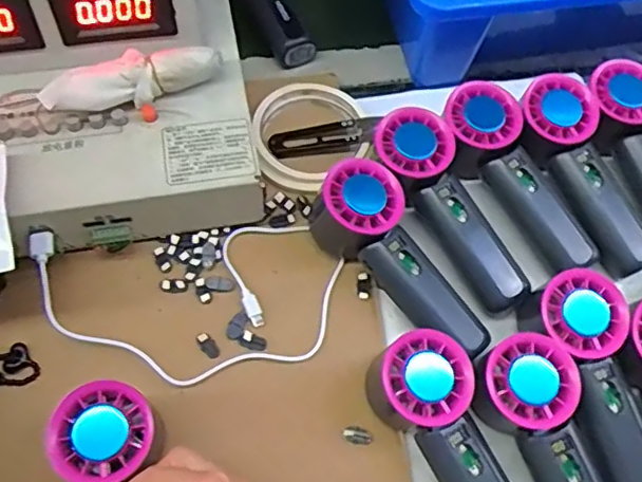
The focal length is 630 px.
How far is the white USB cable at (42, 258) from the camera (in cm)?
43.5
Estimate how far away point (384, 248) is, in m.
0.405
